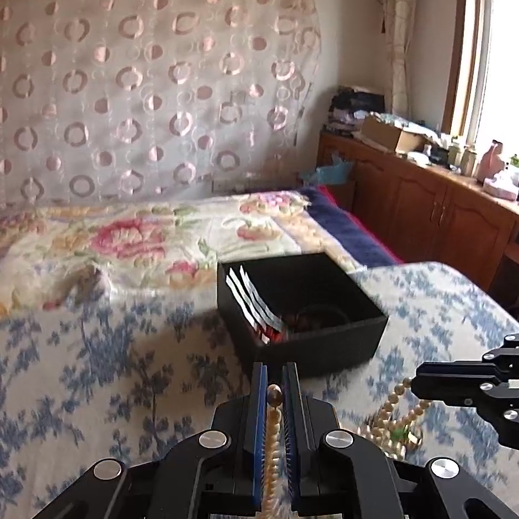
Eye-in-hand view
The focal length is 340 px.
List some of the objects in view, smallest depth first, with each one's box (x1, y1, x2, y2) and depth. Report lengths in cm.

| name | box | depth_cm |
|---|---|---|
| black storage box | [217, 253, 388, 378] | 37.7 |
| wooden cabinet | [432, 186, 514, 290] | 130.1 |
| pink bottle | [475, 140, 507, 184] | 130.6 |
| wooden cabinet | [384, 170, 447, 263] | 163.4 |
| cardboard box | [360, 115, 429, 152] | 164.5 |
| wooden cabinet | [352, 159, 397, 245] | 185.7 |
| blue plastic bag | [300, 152, 354, 186] | 191.0 |

